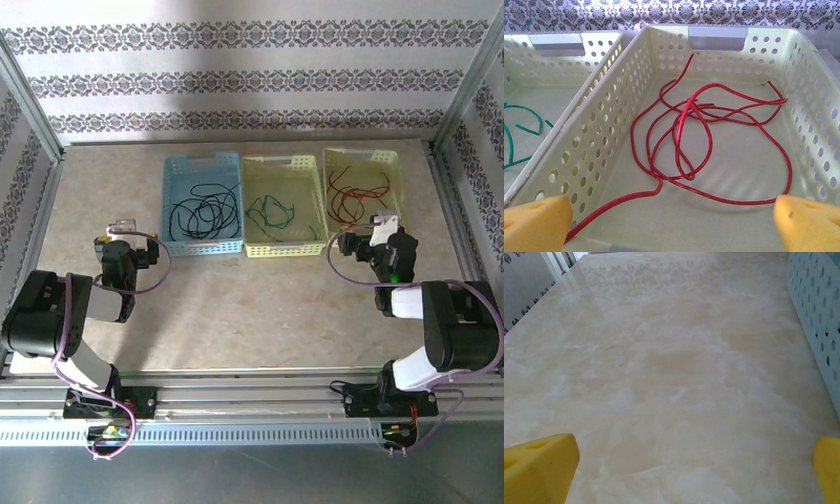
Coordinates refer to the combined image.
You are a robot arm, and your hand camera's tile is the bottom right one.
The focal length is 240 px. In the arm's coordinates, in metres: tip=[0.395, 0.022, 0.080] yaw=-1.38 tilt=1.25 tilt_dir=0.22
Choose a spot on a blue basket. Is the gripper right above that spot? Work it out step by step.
Blue basket: at (828, 323)
Going straight down, the gripper lands at: (702, 498)
Error right in the picture ~ 0.090 m
Error up in the picture ~ 0.088 m
Picture right, in the arm's axes = (cos(yaw), sin(yaw)) = (cos(-1.38), sin(-1.38)) = (0.190, -0.982)
Picture up, in the arm's axes = (-sin(yaw), cos(yaw)) = (0.982, 0.190)
Move = error right * picture right + error up * picture up = 0.090 * (0.190, -0.982) + 0.088 * (0.982, 0.190) = (0.104, -0.072) m
Goal = tip + move = (0.395, 0.022) + (0.104, -0.072) = (0.499, -0.050) m
Distance to move = sqrt(0.104**2 + (-0.072)**2) = 0.126 m
Lined up (within 0.02 m)? 0.126 >= 0.02, so no
